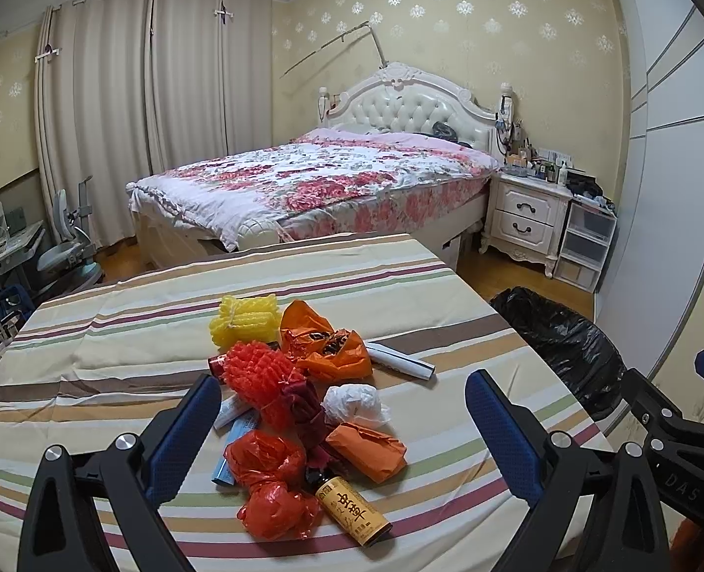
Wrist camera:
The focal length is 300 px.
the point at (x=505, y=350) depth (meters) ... 0.29
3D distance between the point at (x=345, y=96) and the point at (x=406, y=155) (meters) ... 1.51
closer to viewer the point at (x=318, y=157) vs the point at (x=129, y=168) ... point at (x=318, y=157)
